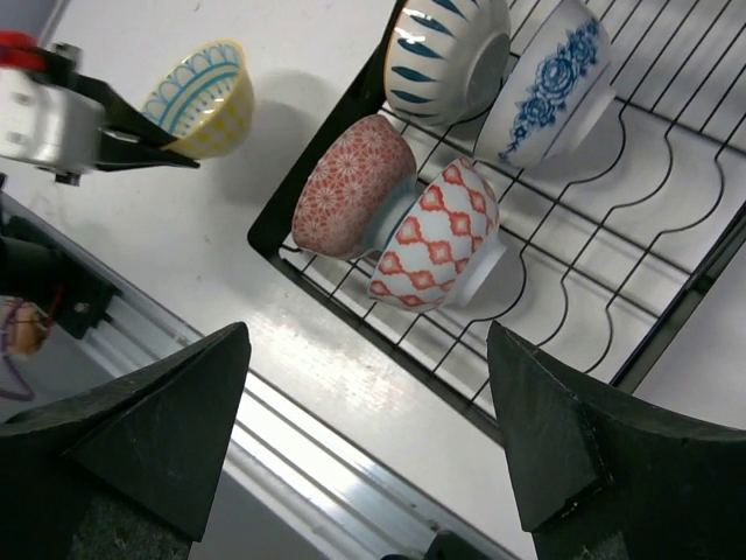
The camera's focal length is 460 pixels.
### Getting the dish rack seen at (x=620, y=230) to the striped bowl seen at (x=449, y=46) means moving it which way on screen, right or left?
left

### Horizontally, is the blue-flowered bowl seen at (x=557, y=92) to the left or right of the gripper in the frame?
right

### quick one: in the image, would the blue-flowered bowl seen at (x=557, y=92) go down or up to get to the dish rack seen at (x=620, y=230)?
down

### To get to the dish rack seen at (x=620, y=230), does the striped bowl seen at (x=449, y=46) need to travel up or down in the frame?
down

